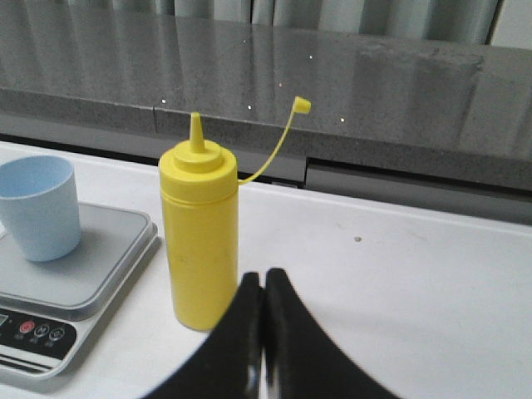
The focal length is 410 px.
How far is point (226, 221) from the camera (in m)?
0.334
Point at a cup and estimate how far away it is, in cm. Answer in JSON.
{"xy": [37, 209], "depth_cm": 35.5}
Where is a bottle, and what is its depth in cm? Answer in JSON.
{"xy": [200, 233], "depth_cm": 32.8}
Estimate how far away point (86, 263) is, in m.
0.399
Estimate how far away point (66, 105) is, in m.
0.616
